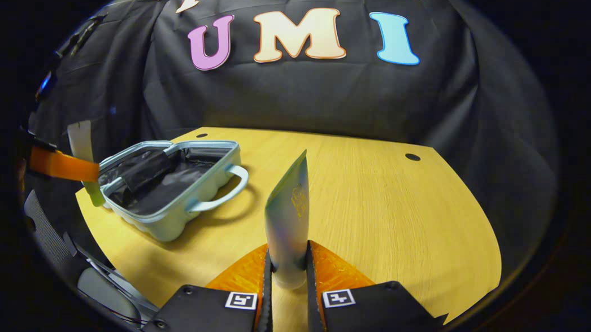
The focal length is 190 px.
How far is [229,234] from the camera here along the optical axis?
0.909ft

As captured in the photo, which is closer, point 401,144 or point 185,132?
point 401,144

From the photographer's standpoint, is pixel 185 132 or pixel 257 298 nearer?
pixel 257 298

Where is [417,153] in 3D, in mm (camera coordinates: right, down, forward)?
(461, -54, 572)

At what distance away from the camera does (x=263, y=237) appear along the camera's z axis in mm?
277

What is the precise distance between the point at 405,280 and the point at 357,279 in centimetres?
19.3

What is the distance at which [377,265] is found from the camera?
0.700 feet

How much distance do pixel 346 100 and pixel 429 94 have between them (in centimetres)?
37.5

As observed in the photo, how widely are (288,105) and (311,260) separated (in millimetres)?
693

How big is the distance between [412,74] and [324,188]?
0.626 meters

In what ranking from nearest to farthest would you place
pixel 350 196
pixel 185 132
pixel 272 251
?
pixel 272 251, pixel 350 196, pixel 185 132

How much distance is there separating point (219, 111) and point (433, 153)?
967 mm

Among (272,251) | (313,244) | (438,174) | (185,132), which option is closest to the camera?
(272,251)

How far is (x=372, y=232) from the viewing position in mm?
276

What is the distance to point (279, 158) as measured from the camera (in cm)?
54.0

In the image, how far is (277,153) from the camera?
0.570m

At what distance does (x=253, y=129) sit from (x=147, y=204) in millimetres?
597

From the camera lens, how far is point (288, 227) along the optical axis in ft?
0.323

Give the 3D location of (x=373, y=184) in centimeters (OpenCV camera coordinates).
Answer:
(18.7, 5.2, 40.6)

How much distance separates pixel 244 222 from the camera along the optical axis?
12.03 inches

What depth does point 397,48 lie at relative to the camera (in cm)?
48.2

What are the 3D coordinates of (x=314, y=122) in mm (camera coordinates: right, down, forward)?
(79, -201, 721)

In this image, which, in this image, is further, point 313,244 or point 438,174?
point 438,174
